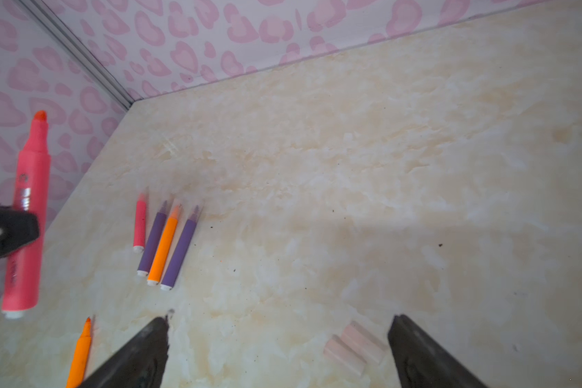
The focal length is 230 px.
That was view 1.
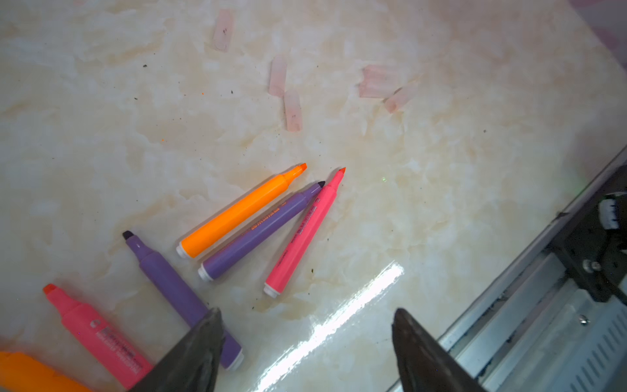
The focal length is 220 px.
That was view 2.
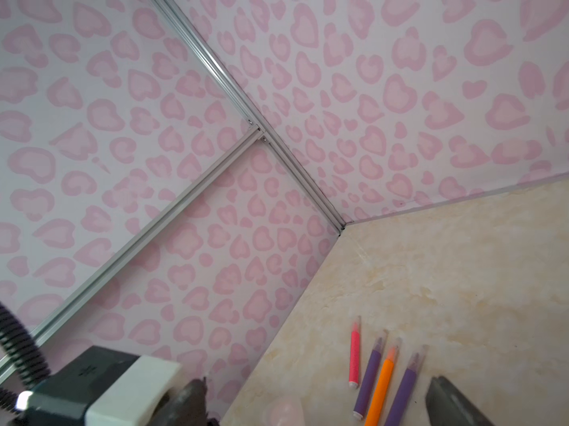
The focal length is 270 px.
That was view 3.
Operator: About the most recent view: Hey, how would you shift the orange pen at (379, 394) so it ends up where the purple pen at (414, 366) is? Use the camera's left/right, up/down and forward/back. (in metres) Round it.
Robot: right 0.05, then up 0.04, then back 0.00
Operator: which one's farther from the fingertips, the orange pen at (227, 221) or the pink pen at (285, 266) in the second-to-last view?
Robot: orange pen
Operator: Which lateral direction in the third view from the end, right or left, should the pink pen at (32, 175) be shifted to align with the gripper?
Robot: right
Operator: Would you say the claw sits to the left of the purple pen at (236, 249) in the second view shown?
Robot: no
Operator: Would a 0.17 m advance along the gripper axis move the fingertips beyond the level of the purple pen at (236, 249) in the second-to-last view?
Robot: yes
